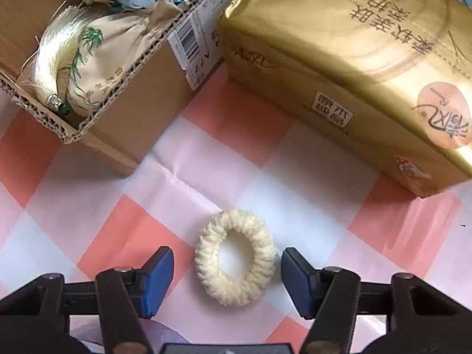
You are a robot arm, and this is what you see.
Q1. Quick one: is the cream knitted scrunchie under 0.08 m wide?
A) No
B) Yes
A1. B

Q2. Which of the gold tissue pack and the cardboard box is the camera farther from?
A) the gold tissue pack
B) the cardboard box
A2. B

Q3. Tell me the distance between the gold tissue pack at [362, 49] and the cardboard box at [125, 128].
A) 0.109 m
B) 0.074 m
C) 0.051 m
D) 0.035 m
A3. A

